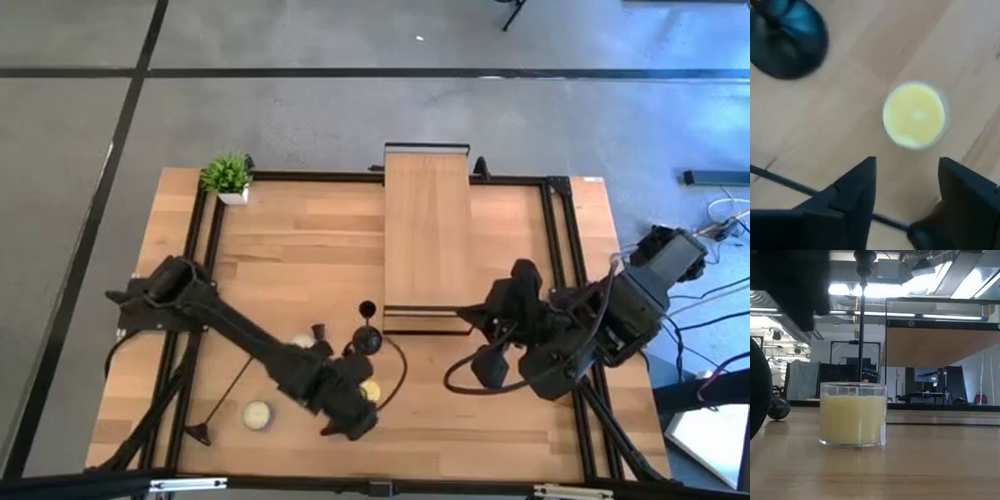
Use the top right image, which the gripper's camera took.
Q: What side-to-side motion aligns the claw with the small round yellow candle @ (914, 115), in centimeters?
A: To be in line with the small round yellow candle @ (914, 115), the fingertips should slide 1.1 centimeters right.
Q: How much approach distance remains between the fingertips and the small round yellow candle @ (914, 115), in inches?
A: Projected onto the approach axis, the distance from the fingertips to the small round yellow candle @ (914, 115) comes to 2.5 inches.
